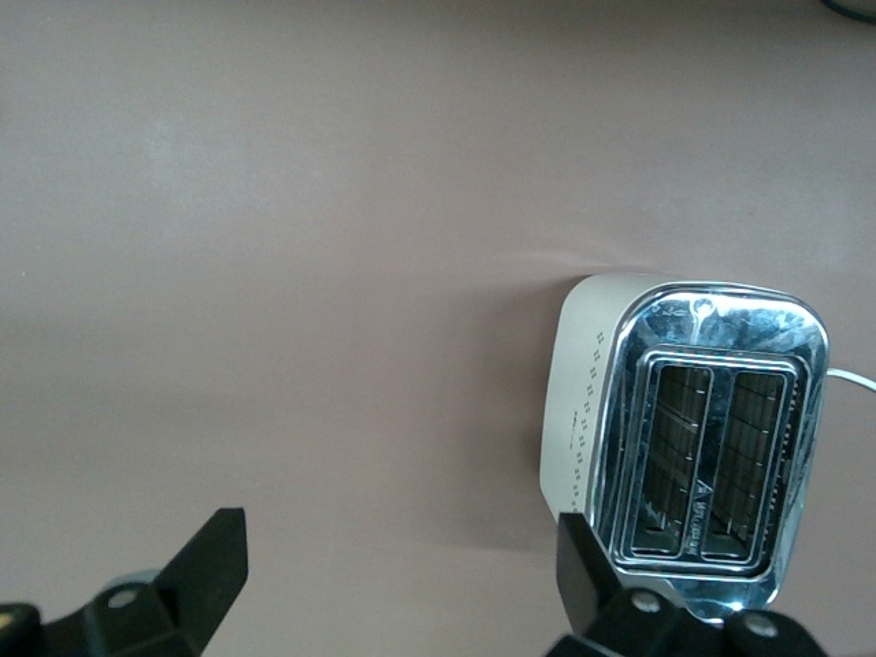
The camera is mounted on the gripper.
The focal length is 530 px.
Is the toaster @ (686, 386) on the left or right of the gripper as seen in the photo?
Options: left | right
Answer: right
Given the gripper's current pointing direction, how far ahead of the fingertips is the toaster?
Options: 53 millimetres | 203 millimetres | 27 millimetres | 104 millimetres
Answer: 203 millimetres
